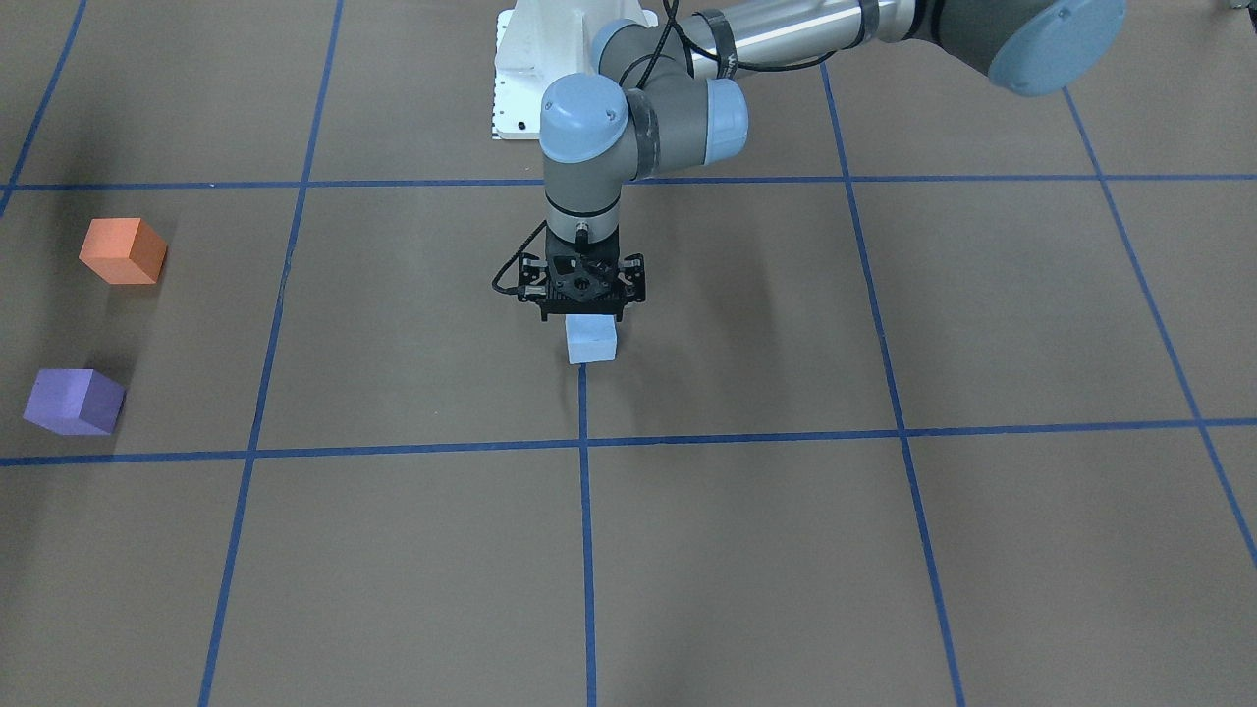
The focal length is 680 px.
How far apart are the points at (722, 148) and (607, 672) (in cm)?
55.3
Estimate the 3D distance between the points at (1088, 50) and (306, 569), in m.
0.984
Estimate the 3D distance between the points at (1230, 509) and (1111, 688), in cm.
29.3
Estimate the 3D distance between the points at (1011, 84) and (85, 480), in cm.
111.1
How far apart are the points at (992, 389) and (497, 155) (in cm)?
76.4
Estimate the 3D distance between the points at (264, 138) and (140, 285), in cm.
27.6
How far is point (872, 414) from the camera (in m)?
0.868
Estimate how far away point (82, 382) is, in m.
0.776
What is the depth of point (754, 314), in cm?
92.1
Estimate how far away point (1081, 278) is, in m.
0.971
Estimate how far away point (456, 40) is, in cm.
110.7
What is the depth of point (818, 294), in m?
0.936
